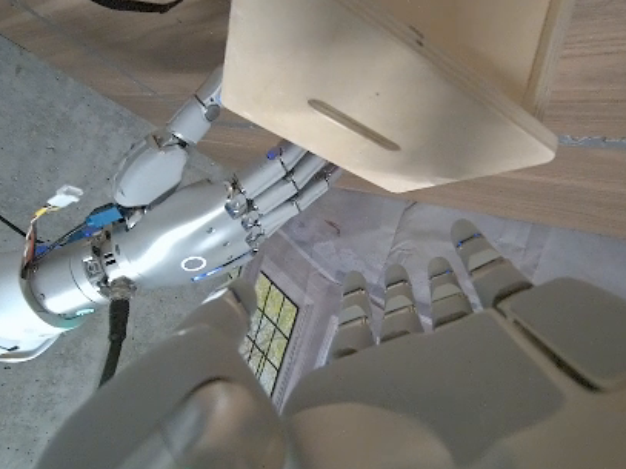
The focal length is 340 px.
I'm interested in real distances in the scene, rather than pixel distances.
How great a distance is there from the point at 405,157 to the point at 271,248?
0.697m

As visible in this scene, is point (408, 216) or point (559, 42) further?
point (408, 216)

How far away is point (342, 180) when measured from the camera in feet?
2.462

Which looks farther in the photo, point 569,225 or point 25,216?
point 25,216

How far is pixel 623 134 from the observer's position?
280 mm

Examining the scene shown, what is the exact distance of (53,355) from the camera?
82.5cm

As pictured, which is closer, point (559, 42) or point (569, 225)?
point (559, 42)

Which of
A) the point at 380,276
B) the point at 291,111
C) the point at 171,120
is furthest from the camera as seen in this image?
the point at 380,276

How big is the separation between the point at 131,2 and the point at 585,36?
42.2 cm

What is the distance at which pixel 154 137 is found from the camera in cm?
27.6

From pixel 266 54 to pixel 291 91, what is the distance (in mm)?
26

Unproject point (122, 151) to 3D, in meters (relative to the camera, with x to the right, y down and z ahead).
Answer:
(-0.441, -0.177, 0.871)

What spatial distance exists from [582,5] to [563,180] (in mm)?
245

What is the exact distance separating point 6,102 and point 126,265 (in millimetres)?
652

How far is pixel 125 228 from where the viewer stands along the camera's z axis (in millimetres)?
300

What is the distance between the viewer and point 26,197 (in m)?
0.769

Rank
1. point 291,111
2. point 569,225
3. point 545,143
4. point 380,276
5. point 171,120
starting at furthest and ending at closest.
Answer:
point 380,276 > point 569,225 > point 171,120 > point 291,111 > point 545,143

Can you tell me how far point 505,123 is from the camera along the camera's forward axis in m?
0.151

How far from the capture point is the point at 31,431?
2.671 feet

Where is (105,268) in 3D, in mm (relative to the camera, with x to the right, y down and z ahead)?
(-171, 27, 305)

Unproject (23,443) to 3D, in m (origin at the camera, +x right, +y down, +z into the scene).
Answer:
(-0.632, 0.428, 0.807)

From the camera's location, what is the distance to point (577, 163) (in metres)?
0.347

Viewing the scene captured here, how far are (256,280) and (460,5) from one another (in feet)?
2.629
